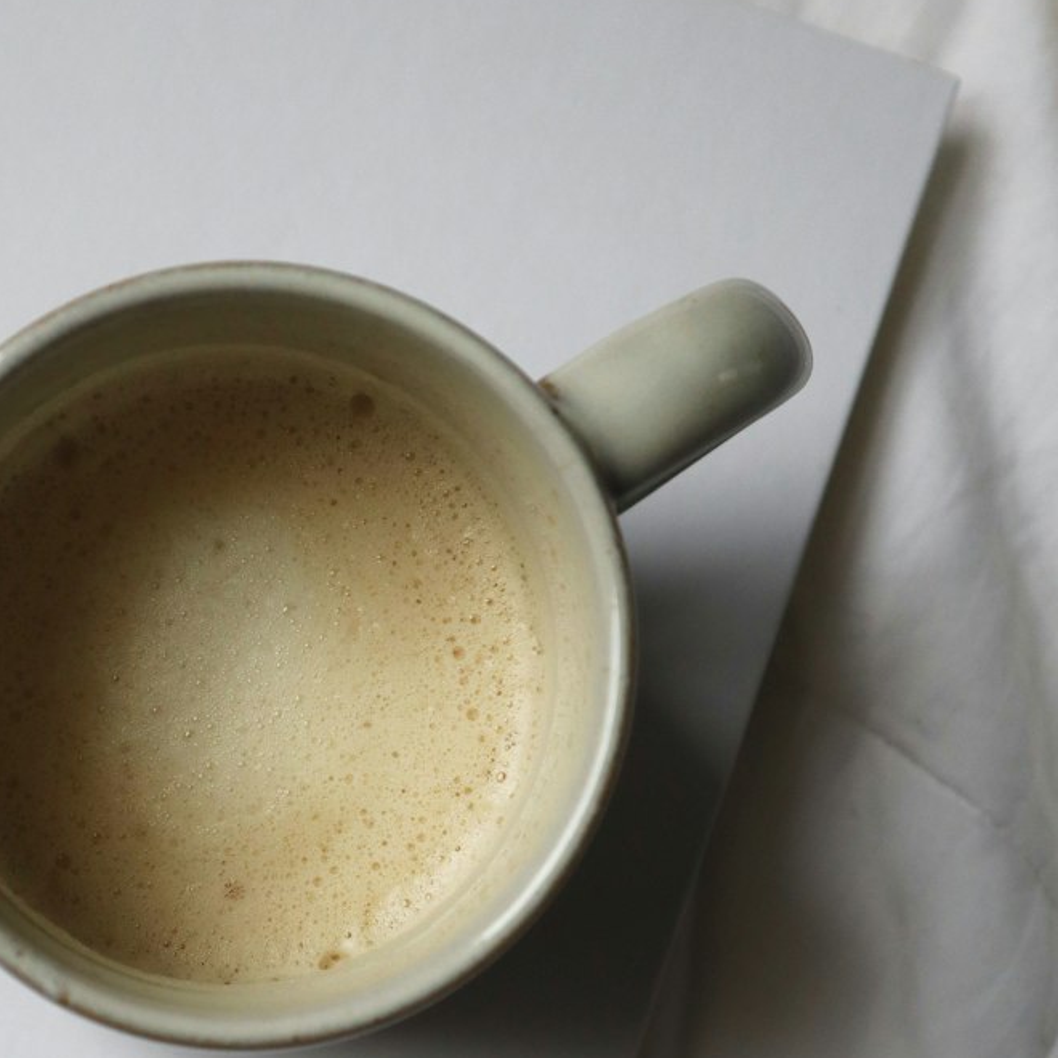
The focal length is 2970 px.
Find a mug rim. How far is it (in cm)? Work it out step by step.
Pixel: (440, 961)
Opposite edges: (246, 258), (252, 1047)
Size in the image = sqrt((252 - 246)^2 + (1047 - 258)^2) = 789 px
Physical size ≈ 9.0 cm
Distance = focal length * physical size / size in the image = 2970 * 9.0 / 789 = 33.9 cm
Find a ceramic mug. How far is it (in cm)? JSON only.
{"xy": [524, 468], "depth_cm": 35.4}
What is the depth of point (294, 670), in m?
0.39
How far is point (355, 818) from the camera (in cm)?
38.4
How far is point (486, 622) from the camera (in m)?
0.38
